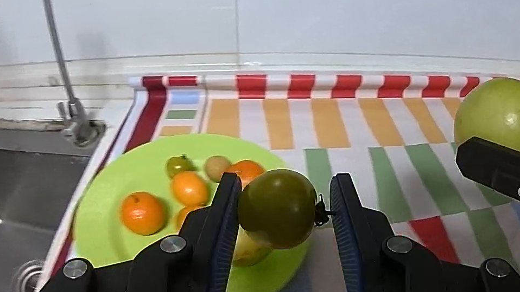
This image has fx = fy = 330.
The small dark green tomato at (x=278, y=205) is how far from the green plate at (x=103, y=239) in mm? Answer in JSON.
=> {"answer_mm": 232}
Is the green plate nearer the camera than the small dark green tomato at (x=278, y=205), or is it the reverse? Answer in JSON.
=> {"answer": "small dark green tomato"}
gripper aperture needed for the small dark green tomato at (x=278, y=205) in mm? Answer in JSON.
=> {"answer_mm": 25}
